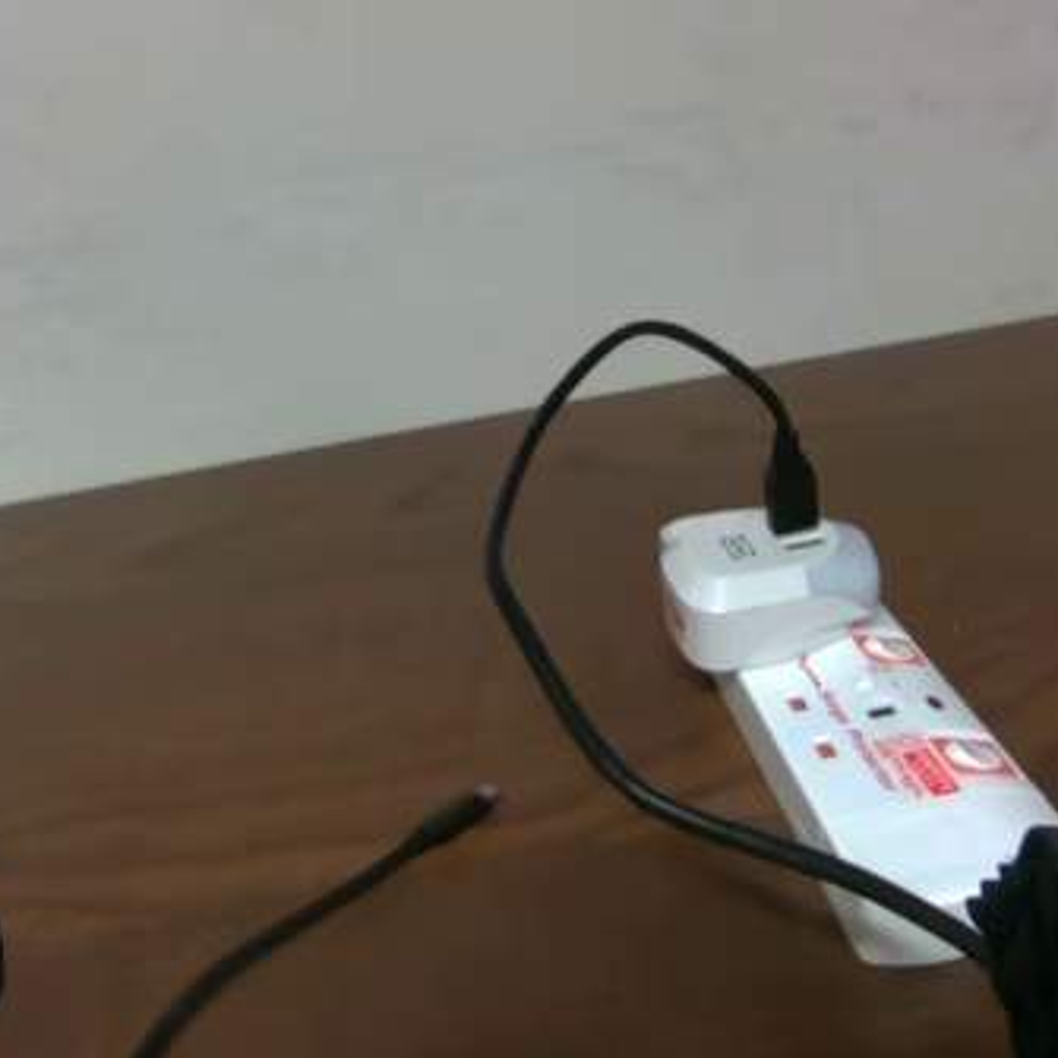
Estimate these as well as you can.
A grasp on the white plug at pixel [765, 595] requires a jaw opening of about 0.069 metres.
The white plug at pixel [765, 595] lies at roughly 0.330 metres from the camera.
